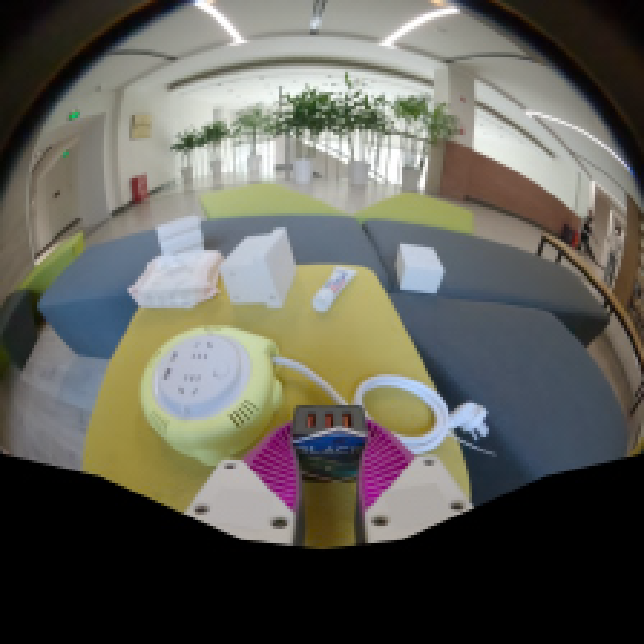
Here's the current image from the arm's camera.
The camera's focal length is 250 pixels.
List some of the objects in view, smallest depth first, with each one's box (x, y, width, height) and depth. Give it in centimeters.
- round yellow power strip: [141, 325, 141, 141], 18.4 cm
- white box: [221, 227, 75, 81], 30.7 cm
- white tube: [313, 267, 43, 46], 37.7 cm
- white box: [397, 244, 49, 49], 45.3 cm
- green potted plant: [276, 86, 58, 98], 277.8 cm
- green potted plant: [331, 75, 60, 109], 285.8 cm
- red fire extinguisher: [132, 175, 15, 29], 330.4 cm
- green potted plant: [391, 95, 37, 98], 373.8 cm
- green potted plant: [170, 126, 28, 58], 403.0 cm
- green potted plant: [233, 104, 43, 77], 411.2 cm
- green potted plant: [198, 121, 32, 57], 411.9 cm

